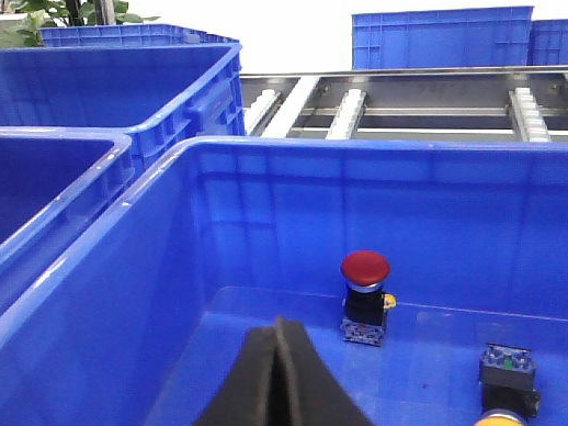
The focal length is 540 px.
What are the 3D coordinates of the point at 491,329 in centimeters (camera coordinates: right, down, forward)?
(17.1, 9.6, 44.7)

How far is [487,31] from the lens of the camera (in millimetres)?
1153

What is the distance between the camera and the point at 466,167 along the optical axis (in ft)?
1.315

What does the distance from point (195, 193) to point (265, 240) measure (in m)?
0.077

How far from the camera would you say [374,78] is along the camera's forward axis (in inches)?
39.54

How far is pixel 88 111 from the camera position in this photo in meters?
0.839

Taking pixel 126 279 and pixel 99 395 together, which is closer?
pixel 99 395

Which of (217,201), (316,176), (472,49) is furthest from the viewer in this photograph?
(472,49)

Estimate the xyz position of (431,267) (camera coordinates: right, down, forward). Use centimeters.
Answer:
(12.4, 4.6, 45.4)

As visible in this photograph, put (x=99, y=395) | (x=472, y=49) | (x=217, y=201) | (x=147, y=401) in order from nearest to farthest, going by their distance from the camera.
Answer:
1. (x=99, y=395)
2. (x=147, y=401)
3. (x=217, y=201)
4. (x=472, y=49)

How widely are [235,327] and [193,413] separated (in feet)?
0.301

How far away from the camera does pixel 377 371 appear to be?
42.3cm

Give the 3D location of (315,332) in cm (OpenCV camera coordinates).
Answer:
(2.7, 10.3, 46.4)

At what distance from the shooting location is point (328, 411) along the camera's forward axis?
0.262ft

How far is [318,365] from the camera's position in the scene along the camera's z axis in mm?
94

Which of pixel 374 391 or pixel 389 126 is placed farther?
pixel 389 126

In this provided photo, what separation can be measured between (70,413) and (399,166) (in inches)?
11.03

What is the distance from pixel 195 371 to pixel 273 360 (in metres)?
0.364

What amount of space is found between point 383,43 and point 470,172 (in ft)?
2.944

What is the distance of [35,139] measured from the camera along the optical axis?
49.0cm

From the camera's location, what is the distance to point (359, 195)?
1.430 feet

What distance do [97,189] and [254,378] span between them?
0.359m

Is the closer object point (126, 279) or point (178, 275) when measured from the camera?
point (126, 279)
